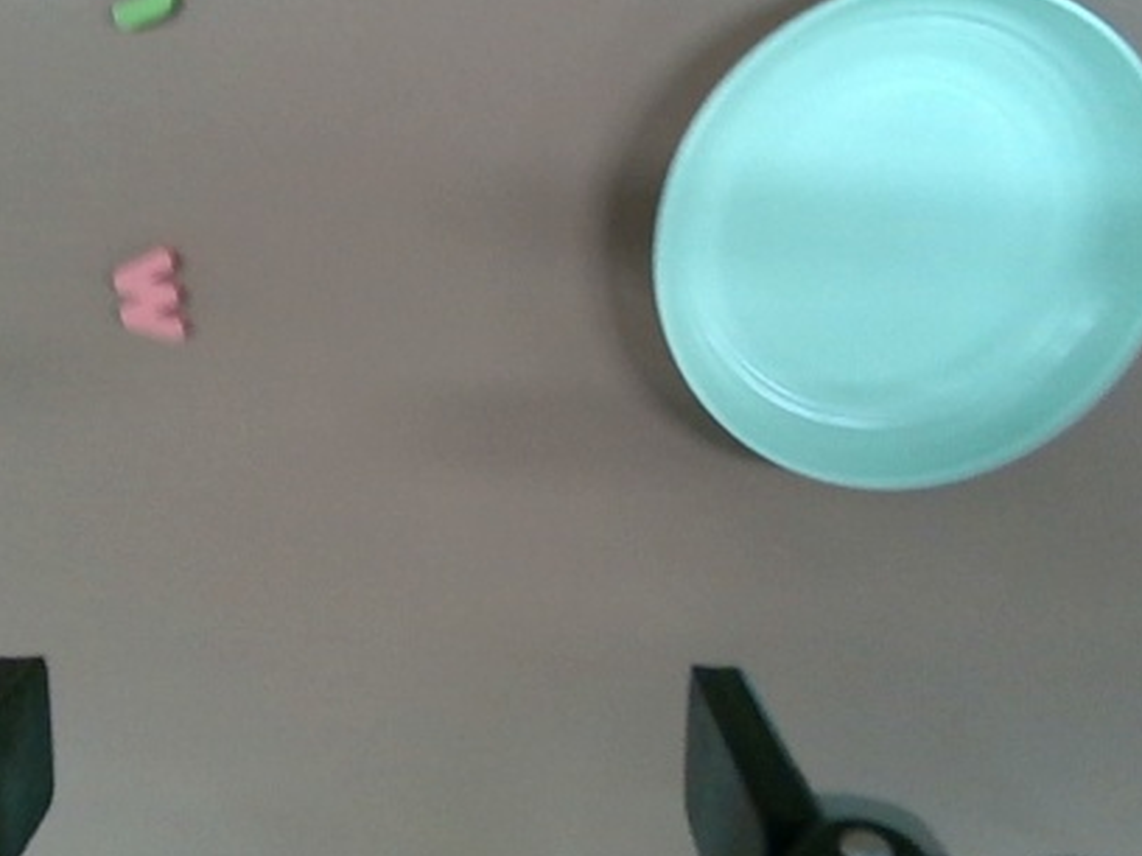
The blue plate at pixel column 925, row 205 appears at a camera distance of 42.0 centimetres.
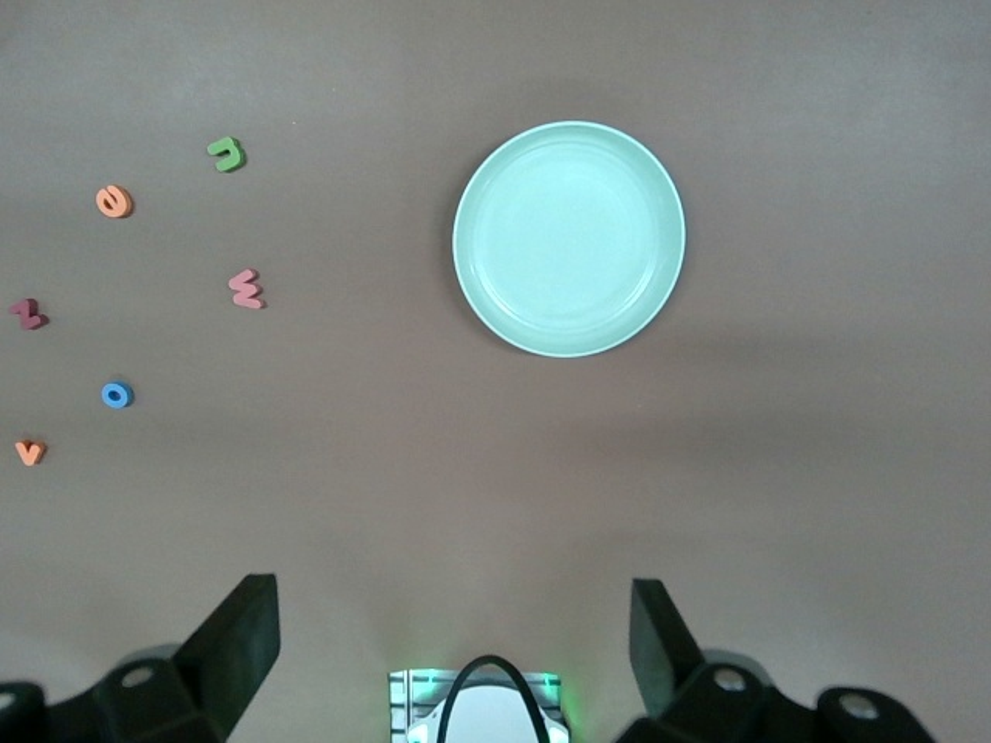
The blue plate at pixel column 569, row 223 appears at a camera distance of 52.7 centimetres.
